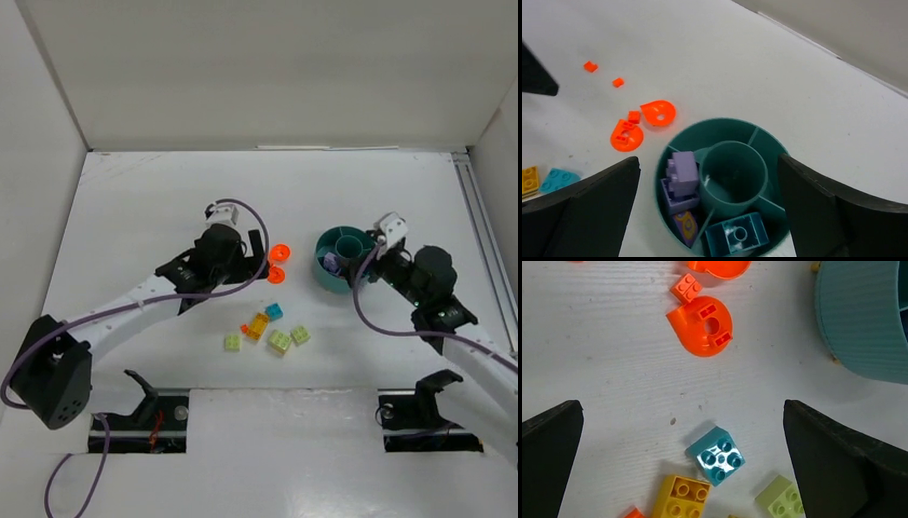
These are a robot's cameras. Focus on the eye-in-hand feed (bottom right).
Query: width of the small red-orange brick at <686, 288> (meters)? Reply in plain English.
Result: The small red-orange brick at <686, 288> measures 0.018 meters across.
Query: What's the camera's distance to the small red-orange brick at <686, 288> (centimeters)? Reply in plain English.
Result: From the lens, the small red-orange brick at <686, 288> is about 24.8 centimeters away.
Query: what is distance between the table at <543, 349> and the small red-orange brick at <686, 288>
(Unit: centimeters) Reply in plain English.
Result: The Euclidean distance from the table at <543, 349> to the small red-orange brick at <686, 288> measures 10.8 centimeters.
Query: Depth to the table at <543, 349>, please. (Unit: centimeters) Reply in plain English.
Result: Seen from the camera, the table at <543, 349> lies at a depth of 22.5 centimeters.
